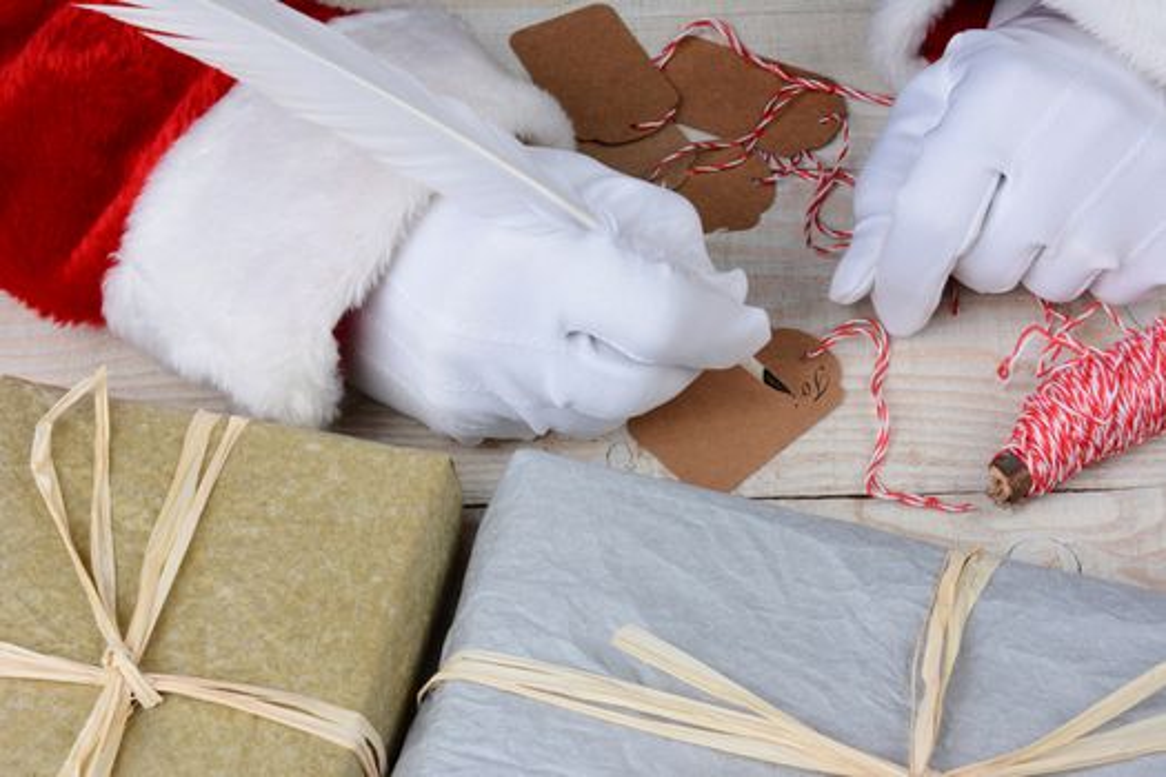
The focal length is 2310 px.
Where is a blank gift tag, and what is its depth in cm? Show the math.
Position in the image: (742, 414)
Edges: (658, 458), (838, 365)
Size in the image = sqrt((838 - 658)^2 + (458 - 365)^2) = 203 px
True size ≈ 6.9 cm
Depth = focal length * true size / size in the image = 2310 * 6.9 / 203 = 78.5 cm
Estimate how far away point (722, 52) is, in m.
0.869
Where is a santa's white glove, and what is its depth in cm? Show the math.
Position in the image: (549, 314)
Edges: (354, 349), (745, 283)
Size in the image = sqrt((745 - 354)^2 + (349 - 283)^2) = 397 px
True size ≈ 12.4 cm
Depth = focal length * true size / size in the image = 2310 * 12.4 / 397 = 72.2 cm
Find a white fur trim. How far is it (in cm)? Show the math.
Position in the image: (287, 227)
Edges: (158, 356), (474, 45)
Size in the image = sqrt((474 - 158)^2 + (356 - 45)^2) = 443 px
True size ≈ 14.0 cm
Depth = focal length * true size / size in the image = 2310 * 14.0 / 443 = 73.0 cm
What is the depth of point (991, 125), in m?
0.747
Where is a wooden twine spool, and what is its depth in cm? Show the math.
Position in the image: (1080, 405)
Edges: (993, 498), (1160, 318)
Size in the image = sqrt((1160 - 993)^2 + (498 - 318)^2) = 246 px
True size ≈ 7.9 cm
Depth = focal length * true size / size in the image = 2310 * 7.9 / 246 = 74.2 cm
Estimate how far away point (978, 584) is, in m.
0.668
